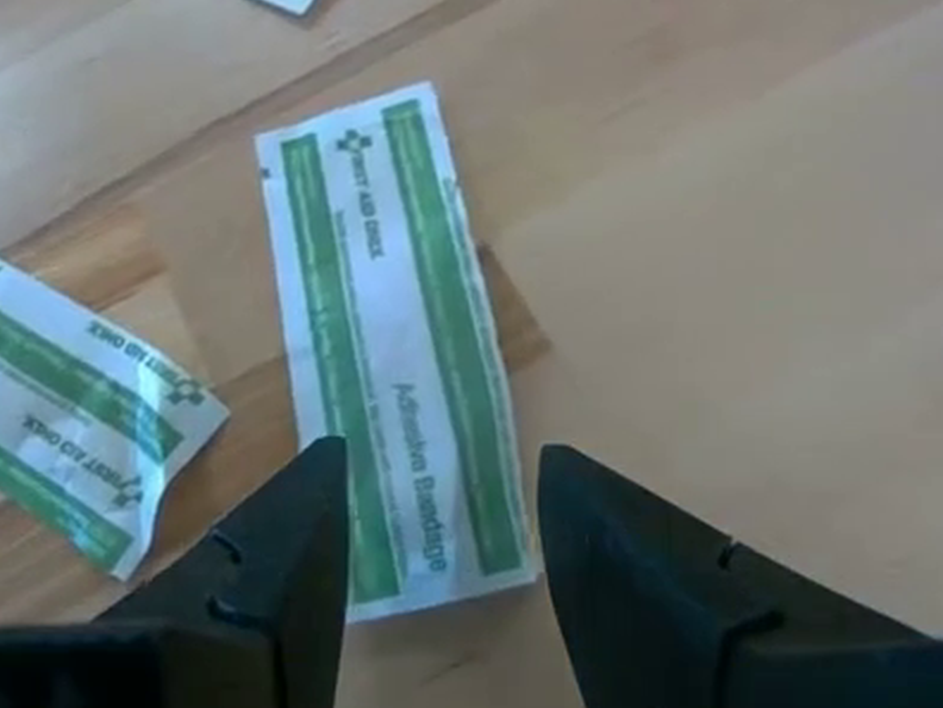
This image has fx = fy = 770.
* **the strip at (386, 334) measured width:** 3.5 cm
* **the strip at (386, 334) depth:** 12.8 cm
